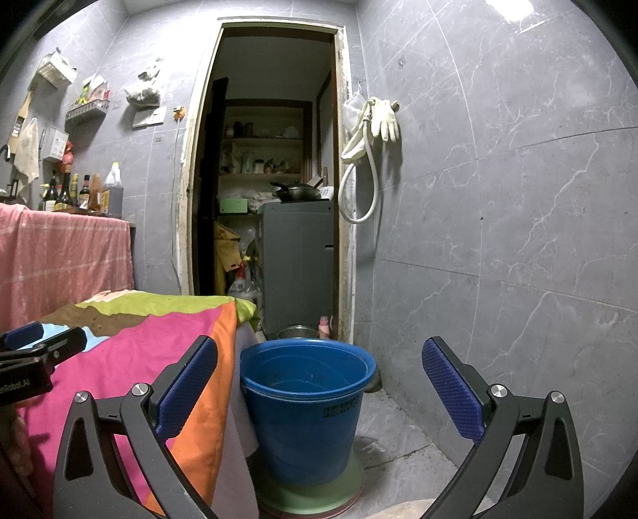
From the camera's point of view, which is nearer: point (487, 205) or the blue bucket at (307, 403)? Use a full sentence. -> Of point (487, 205) and the blue bucket at (307, 403), nearest the camera position is the blue bucket at (307, 403).
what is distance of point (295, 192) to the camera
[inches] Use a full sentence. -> From where the picture was taken, point (295, 192) is about 60.4in away.
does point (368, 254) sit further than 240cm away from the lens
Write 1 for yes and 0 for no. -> 0
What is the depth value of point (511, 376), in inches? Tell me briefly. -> The depth of point (511, 376) is 14.5in.
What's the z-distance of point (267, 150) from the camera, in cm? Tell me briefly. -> From the lens, point (267, 150) is about 212.1cm away.
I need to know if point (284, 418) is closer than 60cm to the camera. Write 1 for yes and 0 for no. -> 1
